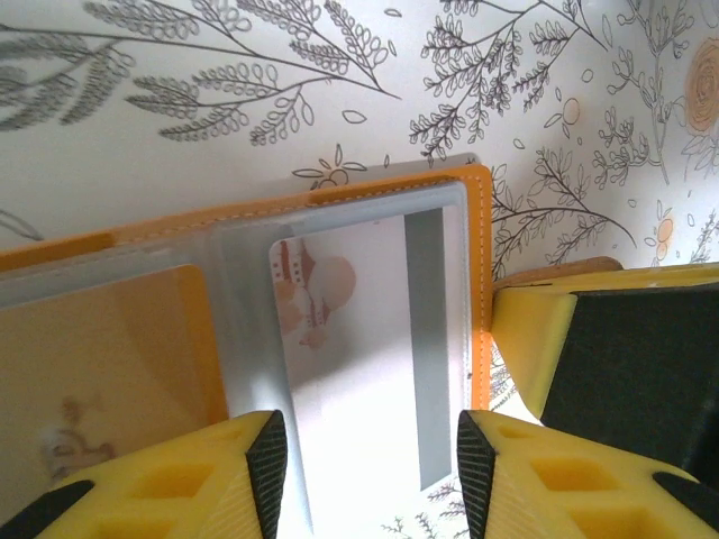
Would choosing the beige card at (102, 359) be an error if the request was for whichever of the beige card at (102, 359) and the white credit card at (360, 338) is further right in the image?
yes
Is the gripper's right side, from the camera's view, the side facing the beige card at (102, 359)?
no
